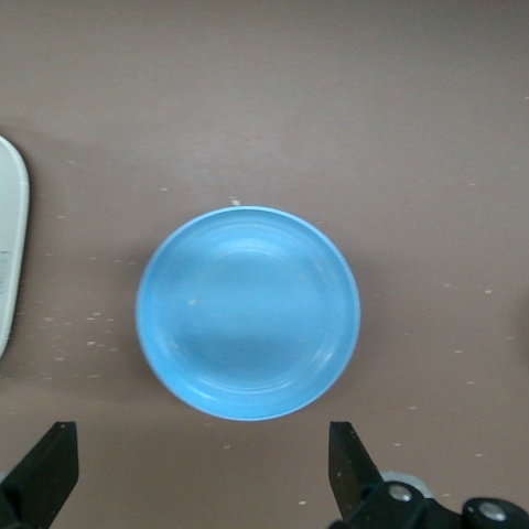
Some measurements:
What three-part shift, in the hand's frame, reaches the blue plate located at [248, 308] in cm? Leave out the unit. Use signs: + is right and down and forward. -> [+2.5, -0.5, +23.7]
